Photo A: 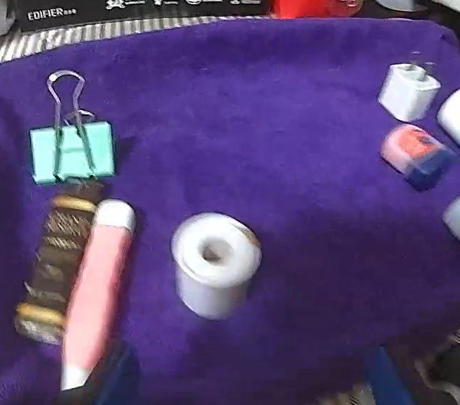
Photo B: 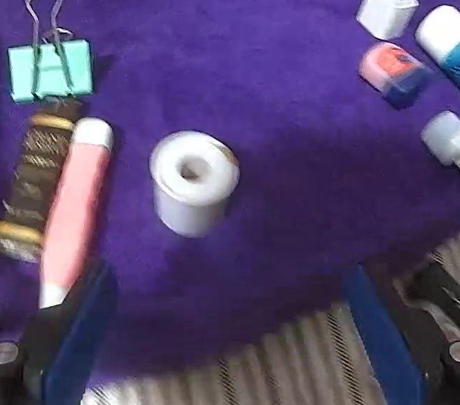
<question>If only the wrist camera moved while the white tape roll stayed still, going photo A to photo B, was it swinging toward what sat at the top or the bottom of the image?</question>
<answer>the bottom</answer>
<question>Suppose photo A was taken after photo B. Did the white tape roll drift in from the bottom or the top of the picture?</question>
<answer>the top</answer>
